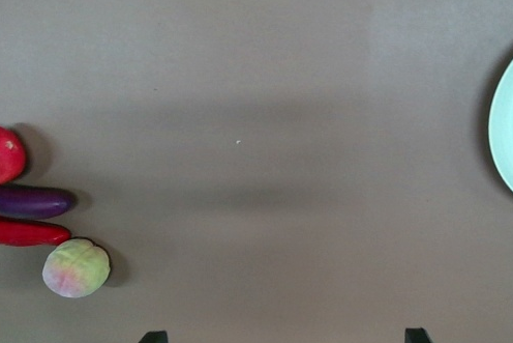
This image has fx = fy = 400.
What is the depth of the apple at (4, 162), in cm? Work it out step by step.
Physical span ≈ 6.9 cm
Edges: (4, 127), (4, 183)
Apparent span = 183 − 127 = 56 px
Depth = focal length × physical span / apparent span = 400 × 6.9 / 56 = 49.3 cm
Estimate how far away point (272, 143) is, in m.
0.488
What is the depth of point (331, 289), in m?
0.536
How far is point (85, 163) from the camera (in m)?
0.531
